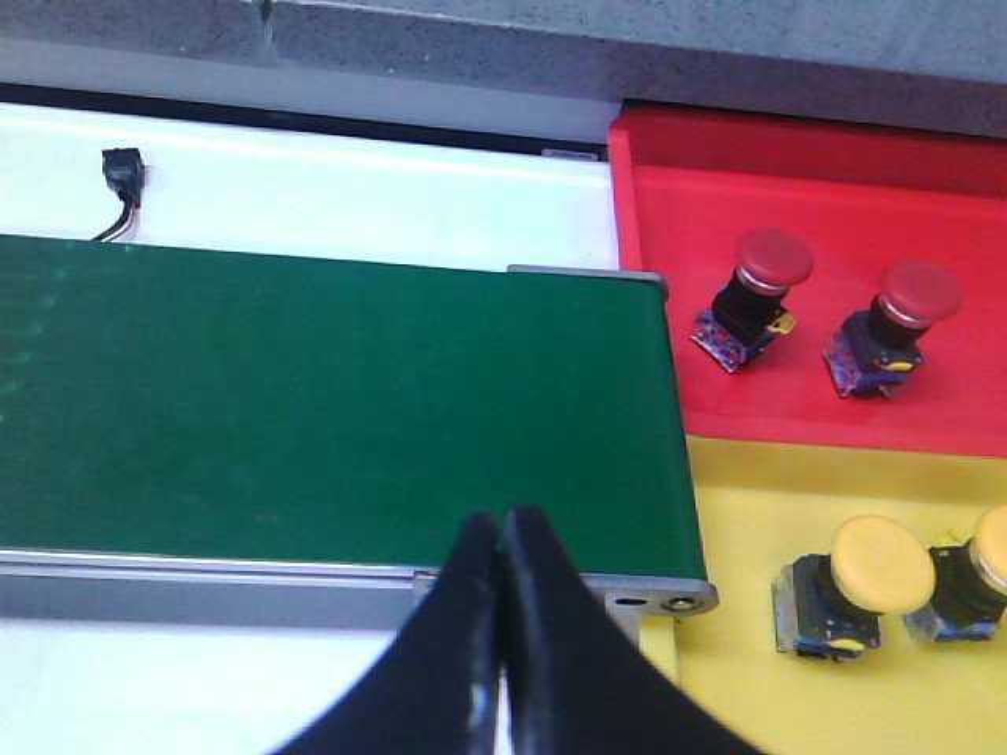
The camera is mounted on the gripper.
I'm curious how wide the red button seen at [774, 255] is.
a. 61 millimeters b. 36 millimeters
b.
